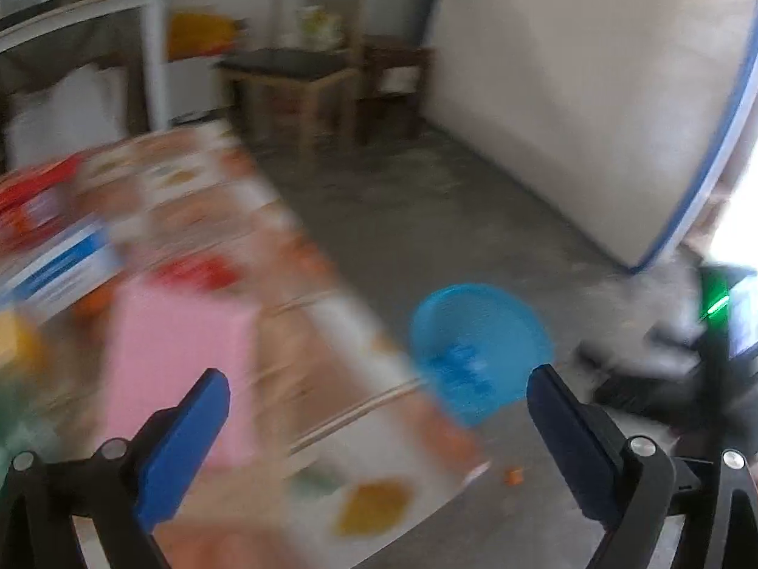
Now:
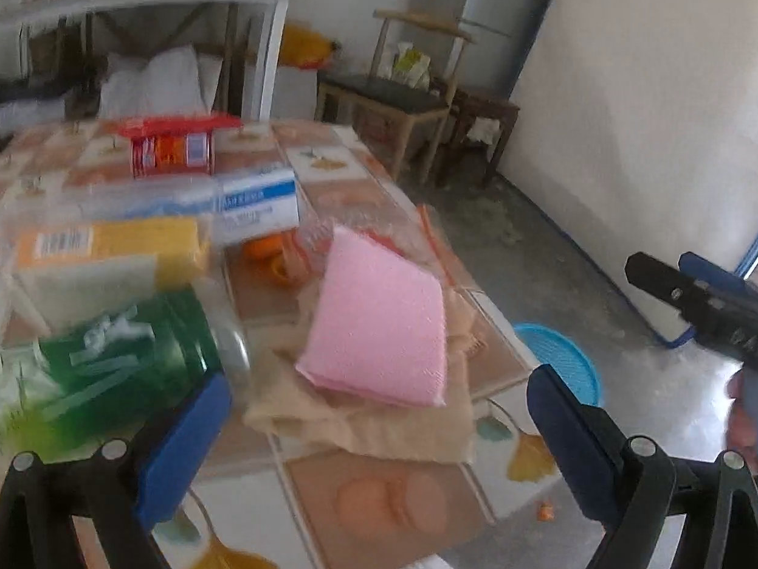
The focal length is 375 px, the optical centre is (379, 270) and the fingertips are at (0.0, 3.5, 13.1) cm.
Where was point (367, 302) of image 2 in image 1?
[146, 365]
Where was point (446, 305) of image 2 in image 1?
[256, 340]
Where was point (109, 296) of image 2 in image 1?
out of view
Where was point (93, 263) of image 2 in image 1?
out of view
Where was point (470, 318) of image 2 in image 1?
[287, 350]
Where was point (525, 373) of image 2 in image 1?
[370, 401]
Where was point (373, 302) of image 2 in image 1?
[152, 364]
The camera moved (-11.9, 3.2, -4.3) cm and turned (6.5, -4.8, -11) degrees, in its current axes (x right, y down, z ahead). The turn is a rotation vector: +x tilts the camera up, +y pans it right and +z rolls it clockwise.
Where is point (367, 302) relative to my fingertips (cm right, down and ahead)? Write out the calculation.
In image 1: (146, 365)
Lens distortion: too large to triangulate
Estimated depth ~ 21.5 cm
Right of the camera = (x - centre x) * depth / focal length = (367 - 379) * 21.5 / 375 = -0.7 cm
Down from the camera = (y - centre y) * depth / focal length = (302 - 270) * 21.5 / 375 = 1.8 cm
From the fingertips = (right, down, depth) - fingertips = (-0.7, 1.8, 21.5) - (0.0, 3.5, 13.1) = (-0.7, -1.7, 8.4) cm
Between the fingers? no
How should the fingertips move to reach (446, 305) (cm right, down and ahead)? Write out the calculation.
In image 1: (256, 340)
Lens distortion: small
Corrected for the turn = (256, 340) rotated by (-6.5, 4.8, 11) degrees = (272, 360)
Parallax in x = 272 - 446 = -174 px
Pixels from centre = 272 - 379 = -107 px
Depth = (focal length * move right - pixels from centre * move ahead) / parallax = (375 * (-11.9) - (-107) * (-4.3)) / (-174) = (-4462.5 - 460.1) / (-174) = -4922.6 / (-174) = 28.3 cm
Right of the camera = (x - centre x) * depth / focal length = (446 - 379) * 28.3 / 375 = 5.1 cm
Down from the camera = (y - centre y) * depth / focal length = (305 - 270) * 28.3 / 375 = 2.6 cm
From the fingertips = (right, down, depth) - fingertips = (5.1, 2.6, 28.3) - (0.0, 3.5, 13.1) = (5.1, -0.9, 15.2) cm
Between the fingers? no
